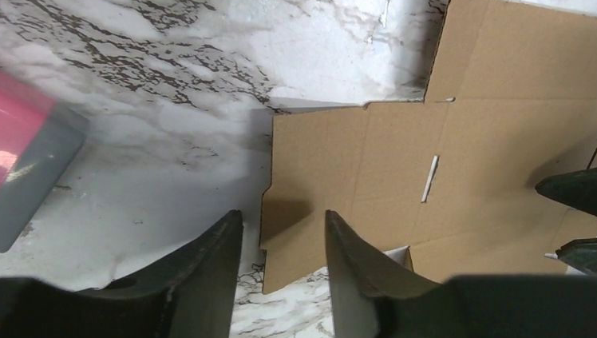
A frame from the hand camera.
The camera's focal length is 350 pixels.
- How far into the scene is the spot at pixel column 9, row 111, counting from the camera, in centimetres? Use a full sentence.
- The z-distance from the camera to the spot at pixel column 9, row 111 is 8.5 cm.
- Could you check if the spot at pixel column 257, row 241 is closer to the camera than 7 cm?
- Nope
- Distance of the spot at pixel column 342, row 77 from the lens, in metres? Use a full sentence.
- Looking through the camera, the spot at pixel column 342, row 77 is about 0.146 m away.
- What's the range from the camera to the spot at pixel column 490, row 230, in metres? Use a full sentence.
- The distance from the camera to the spot at pixel column 490, row 230 is 0.247 m.
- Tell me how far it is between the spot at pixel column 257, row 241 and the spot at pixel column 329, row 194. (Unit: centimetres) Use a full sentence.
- Measured point to point, the spot at pixel column 257, row 241 and the spot at pixel column 329, row 194 are 4.1 cm apart.
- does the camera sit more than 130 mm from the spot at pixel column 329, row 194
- Yep
